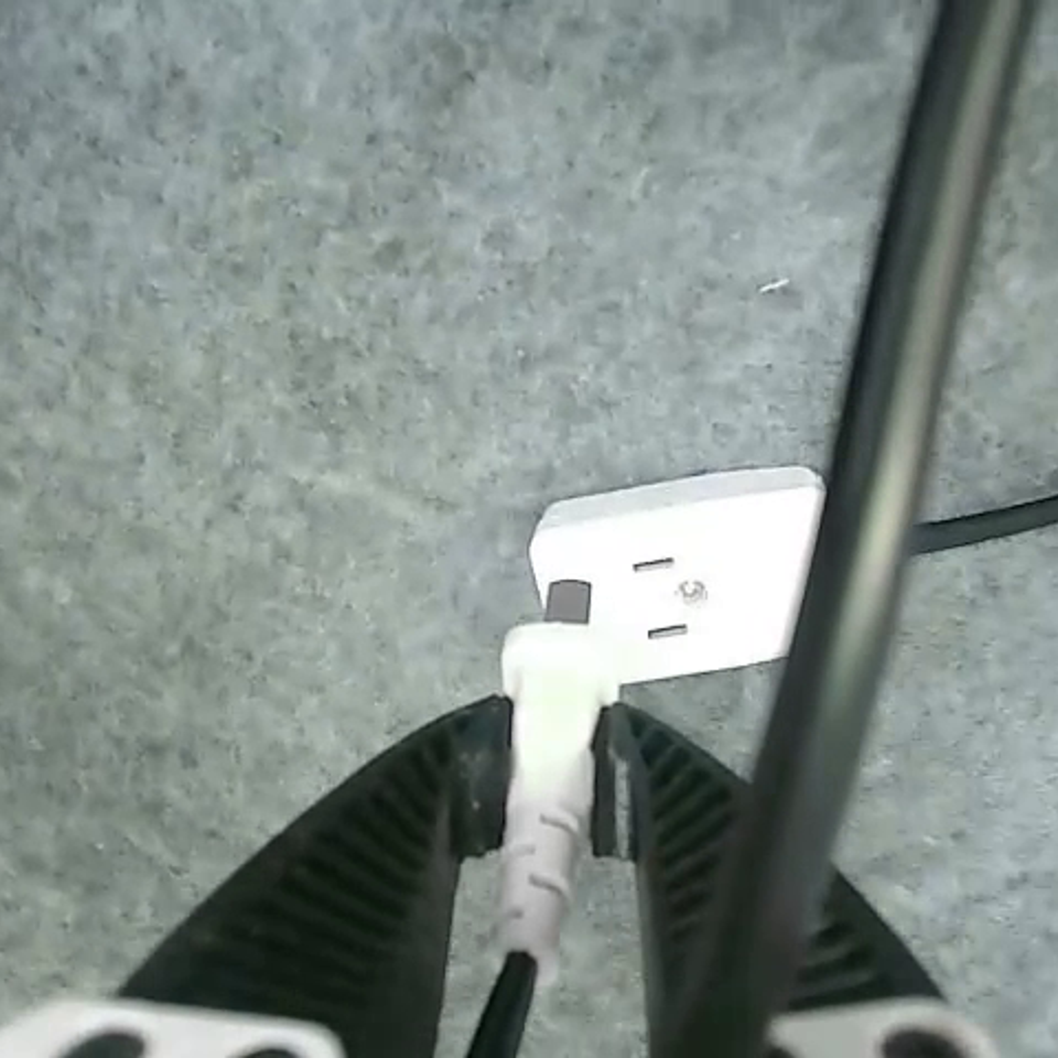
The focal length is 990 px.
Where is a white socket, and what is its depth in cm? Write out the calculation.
Pixel: (677, 574)
Edge pixels: (670, 482), (699, 671)
Size in pixels = √((699 − 670)² + (671 − 482)²) = 191 px
Real size ≈ 3.3 cm
Depth = focal length × real size / size in pixels = 990 × 3.3 / 191 = 17.1 cm
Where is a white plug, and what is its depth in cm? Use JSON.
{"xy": [545, 772], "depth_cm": 12.8}
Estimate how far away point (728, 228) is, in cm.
15.9
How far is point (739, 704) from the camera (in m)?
0.192
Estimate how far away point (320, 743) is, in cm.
20.8
